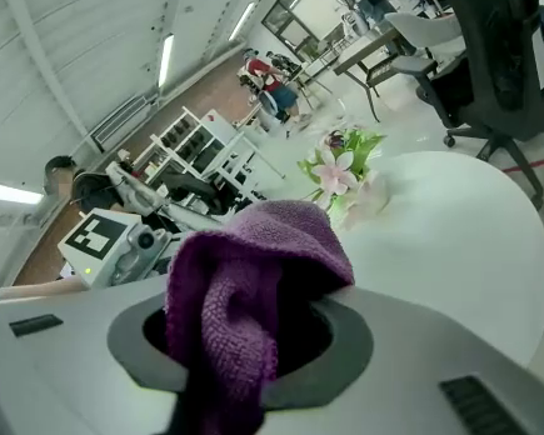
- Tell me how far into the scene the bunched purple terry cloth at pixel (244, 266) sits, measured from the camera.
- approximately 72 mm
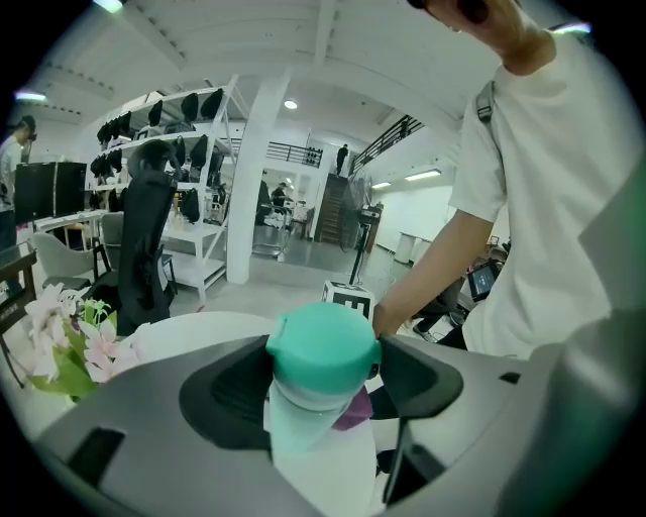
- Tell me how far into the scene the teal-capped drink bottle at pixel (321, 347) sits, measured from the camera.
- approximately 73 mm
